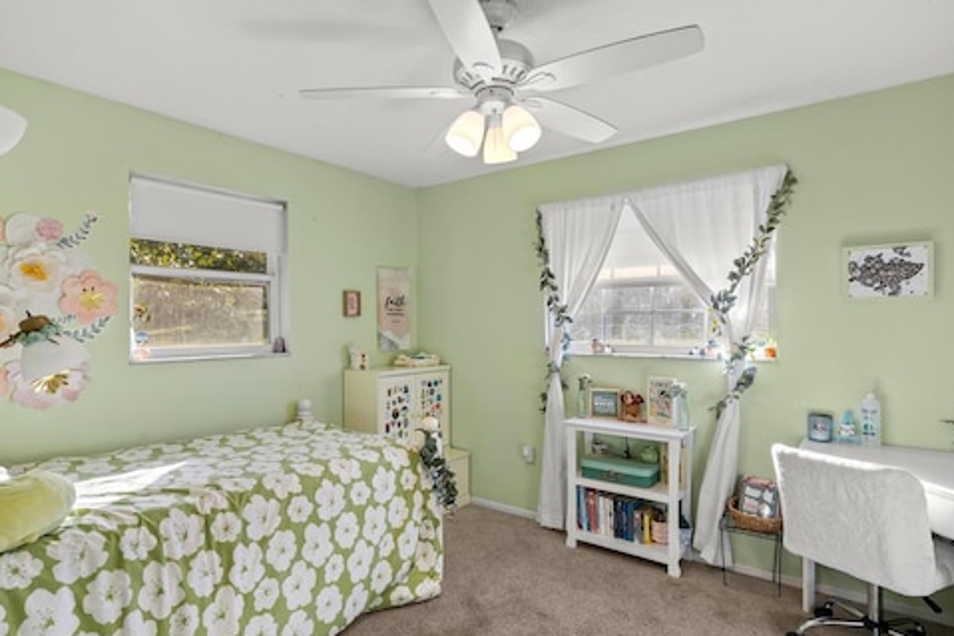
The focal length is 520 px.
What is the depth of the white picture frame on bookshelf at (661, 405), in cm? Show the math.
Opposite edges: (663, 377), (663, 426)
True size: about 28.3 cm
Size in the image = 426 - 377 = 49 px
Distance from the camera = focal length * true size / size in the image = 520 * 28.3 / 49 = 300.3 cm
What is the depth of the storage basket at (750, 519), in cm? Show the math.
Opposite edges: (727, 512), (781, 521)
True size: about 27.6 cm
Size in the image = sqrt((781 - 727)^2 + (521 - 512)^2) = 55 px
Distance from the camera = focal length * true size / size in the image = 520 * 27.6 / 55 = 260.9 cm
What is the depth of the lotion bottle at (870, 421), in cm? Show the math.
Opposite edges: (869, 391), (871, 445)
True size: about 25.6 cm
Size in the image = sqrt((871 - 869)^2 + (445 - 391)^2) = 54 px
Distance from the camera = focal length * true size / size in the image = 520 * 25.6 / 54 = 246.5 cm
